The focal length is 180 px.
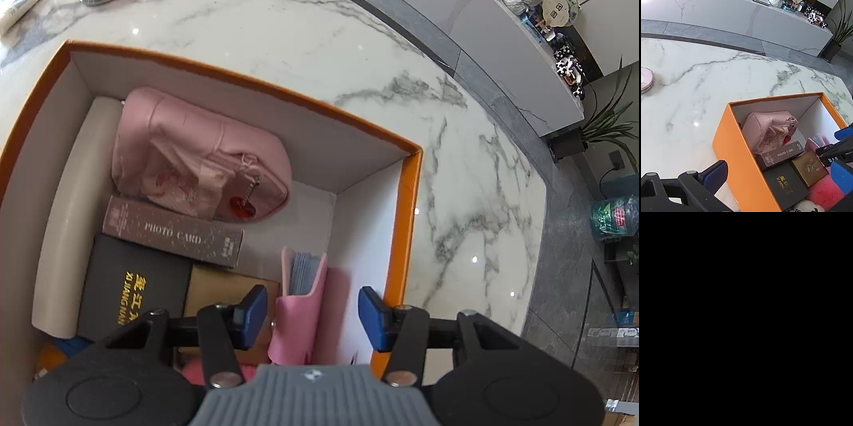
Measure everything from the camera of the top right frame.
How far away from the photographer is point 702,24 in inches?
50.84

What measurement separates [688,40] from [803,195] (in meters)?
1.173

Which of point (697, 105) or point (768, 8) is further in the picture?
point (768, 8)

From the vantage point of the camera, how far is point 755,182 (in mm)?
200

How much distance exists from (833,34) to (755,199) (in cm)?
182.9

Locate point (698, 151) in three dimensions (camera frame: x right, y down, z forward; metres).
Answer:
(-0.085, 0.075, 0.303)

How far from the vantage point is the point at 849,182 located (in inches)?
3.63

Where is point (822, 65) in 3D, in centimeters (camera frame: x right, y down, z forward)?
(69.9, -38.9, 160.4)

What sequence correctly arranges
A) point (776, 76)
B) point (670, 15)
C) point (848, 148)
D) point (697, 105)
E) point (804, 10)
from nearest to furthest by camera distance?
point (848, 148)
point (697, 105)
point (776, 76)
point (670, 15)
point (804, 10)

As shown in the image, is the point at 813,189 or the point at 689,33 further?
the point at 689,33

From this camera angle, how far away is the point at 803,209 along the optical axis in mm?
250

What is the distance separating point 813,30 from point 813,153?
140.6 cm

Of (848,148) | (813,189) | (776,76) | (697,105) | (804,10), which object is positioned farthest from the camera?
(804,10)

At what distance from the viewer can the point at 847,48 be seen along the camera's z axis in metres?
1.900

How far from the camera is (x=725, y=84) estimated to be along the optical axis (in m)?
0.427

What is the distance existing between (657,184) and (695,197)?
25 millimetres

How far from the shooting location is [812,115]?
370mm

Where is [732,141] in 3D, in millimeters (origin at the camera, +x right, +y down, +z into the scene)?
(-19, 45, 236)

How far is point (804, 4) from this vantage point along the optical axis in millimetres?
1431

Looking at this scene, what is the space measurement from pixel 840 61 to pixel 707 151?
199.9 cm

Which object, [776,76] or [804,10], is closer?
[776,76]

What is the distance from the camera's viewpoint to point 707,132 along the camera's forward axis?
0.332 metres

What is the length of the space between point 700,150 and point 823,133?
0.787 ft
